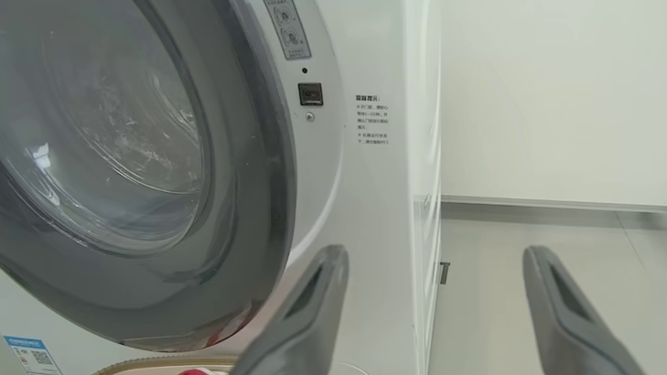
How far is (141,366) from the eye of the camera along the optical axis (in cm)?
58.8

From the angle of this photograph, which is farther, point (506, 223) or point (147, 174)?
point (506, 223)

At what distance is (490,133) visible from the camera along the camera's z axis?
101.6 cm

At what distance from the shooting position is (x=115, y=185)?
0.550 metres

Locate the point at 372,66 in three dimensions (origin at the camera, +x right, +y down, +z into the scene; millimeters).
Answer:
(35, -104, 407)

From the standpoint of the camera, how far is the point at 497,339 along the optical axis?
73.5 cm

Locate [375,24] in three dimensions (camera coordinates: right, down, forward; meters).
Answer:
(0.037, -0.135, 0.395)

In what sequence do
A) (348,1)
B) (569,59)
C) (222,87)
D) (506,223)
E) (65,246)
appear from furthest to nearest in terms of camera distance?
1. (506,223)
2. (569,59)
3. (65,246)
4. (348,1)
5. (222,87)

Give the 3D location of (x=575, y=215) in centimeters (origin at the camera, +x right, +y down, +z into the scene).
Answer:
(65.2, 6.8, 112.0)

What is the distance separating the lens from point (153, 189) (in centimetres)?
53.1

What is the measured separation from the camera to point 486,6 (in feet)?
3.030

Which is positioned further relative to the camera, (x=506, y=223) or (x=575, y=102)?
(x=506, y=223)

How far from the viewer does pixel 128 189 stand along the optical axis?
0.544 m

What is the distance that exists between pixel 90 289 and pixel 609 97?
0.984 meters

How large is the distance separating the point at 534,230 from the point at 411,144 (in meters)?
0.804

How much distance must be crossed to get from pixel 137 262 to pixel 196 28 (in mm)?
282

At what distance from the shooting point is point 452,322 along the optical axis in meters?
0.795

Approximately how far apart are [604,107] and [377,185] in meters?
0.736

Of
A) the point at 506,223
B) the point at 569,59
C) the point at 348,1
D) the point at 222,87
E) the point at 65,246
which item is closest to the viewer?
the point at 222,87

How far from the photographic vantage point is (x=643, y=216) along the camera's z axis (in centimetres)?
107.4

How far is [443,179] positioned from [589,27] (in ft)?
1.477

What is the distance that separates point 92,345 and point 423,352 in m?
0.449

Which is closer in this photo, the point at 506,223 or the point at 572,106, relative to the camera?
the point at 572,106
